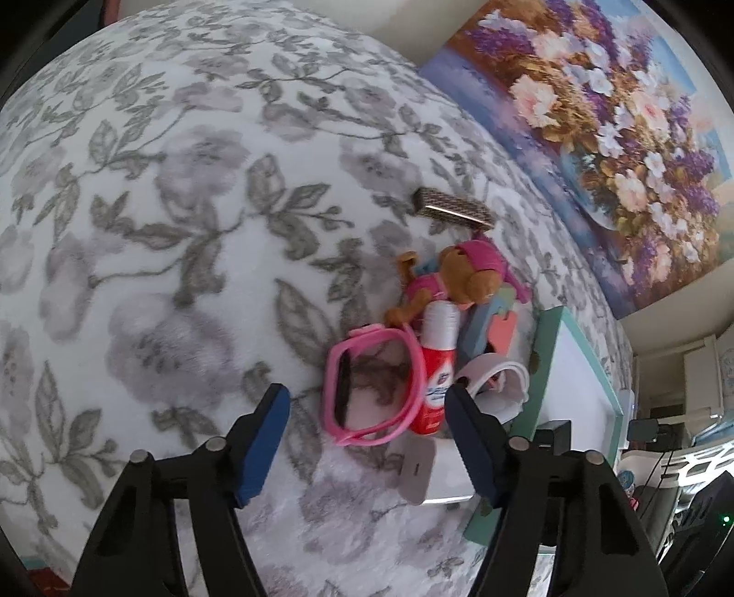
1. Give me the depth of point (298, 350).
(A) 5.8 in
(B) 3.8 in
A
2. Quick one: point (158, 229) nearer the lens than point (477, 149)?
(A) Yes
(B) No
A
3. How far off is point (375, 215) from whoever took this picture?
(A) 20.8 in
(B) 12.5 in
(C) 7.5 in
C
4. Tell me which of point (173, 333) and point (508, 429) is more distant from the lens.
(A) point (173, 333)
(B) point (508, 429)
B
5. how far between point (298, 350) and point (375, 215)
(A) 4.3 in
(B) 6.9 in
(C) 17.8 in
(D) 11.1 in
A
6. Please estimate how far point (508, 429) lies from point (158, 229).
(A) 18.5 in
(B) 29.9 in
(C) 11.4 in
C
